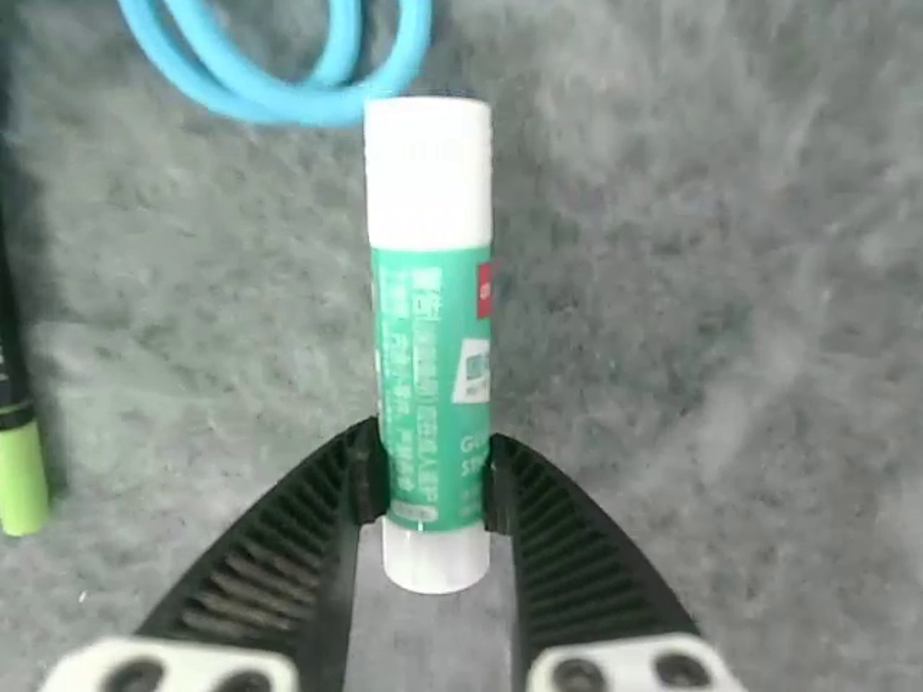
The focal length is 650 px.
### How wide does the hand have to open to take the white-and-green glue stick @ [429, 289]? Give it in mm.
roughly 20 millimetres

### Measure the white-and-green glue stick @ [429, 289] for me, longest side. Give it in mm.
roughly 89 millimetres

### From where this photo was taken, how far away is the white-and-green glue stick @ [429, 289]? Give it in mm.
roughly 105 millimetres

